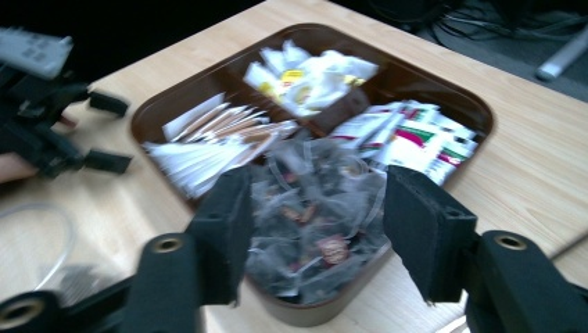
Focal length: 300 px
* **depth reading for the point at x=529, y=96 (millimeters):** 358
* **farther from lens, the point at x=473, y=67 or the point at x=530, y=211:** point at x=473, y=67
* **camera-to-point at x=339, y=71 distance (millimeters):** 333
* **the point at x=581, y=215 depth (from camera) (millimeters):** 263
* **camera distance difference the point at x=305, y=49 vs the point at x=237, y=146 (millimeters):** 118
